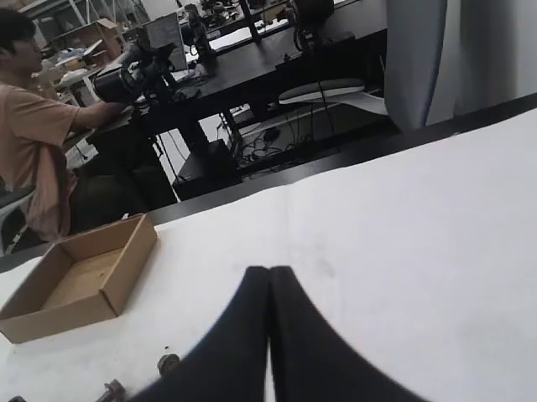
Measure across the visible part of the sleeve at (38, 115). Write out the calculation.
Actual size ≈ 14.3 cm
Edges: (31, 139), (44, 98)
Size in pixels = √((44 - 31)² + (139 - 98)²) = 43 px
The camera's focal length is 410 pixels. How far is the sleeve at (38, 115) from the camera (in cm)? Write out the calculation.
Depth = focal length · actual size / size in pixels = 410 · 14.3 / 43 = 136.3 cm
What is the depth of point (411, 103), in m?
0.84
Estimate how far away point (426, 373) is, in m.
0.27
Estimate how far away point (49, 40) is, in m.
5.40
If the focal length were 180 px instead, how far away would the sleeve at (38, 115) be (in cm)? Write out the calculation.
Depth = focal length · actual size / size in pixels = 180 · 14.3 / 43 = 59.9 cm
